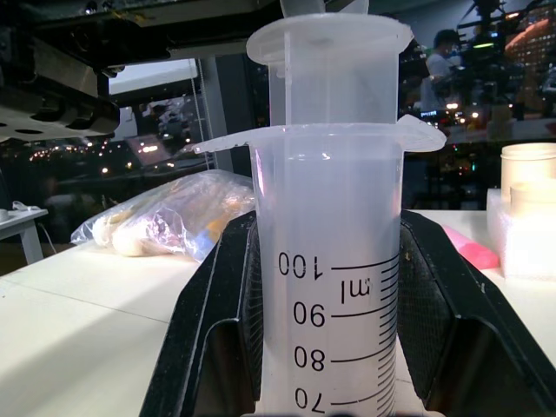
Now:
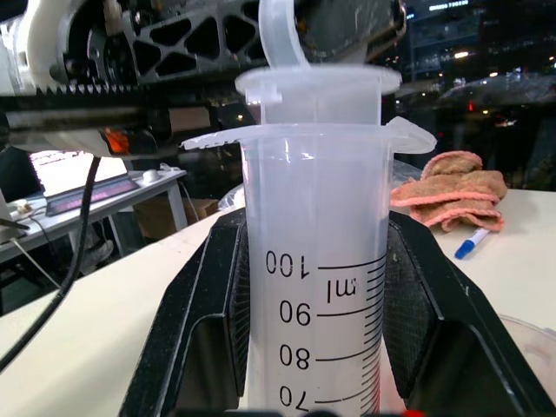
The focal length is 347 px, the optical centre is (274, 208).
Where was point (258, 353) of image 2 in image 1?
moved
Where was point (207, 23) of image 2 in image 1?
out of view
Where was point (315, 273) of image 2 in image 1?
moved
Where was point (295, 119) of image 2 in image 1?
moved
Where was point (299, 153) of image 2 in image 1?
moved
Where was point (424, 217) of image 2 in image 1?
hidden
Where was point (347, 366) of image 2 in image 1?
moved
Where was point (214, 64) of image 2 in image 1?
out of view
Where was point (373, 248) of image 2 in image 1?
moved
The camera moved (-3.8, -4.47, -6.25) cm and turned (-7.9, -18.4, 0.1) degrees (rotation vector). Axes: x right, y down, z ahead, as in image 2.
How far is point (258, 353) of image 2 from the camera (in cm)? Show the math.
Match in image 1: it moved, so can't triangulate
Depth ≈ 8.1 cm
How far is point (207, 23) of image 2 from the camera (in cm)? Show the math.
Match in image 1: out of view, so can't triangulate
Depth ≈ 9.6 cm
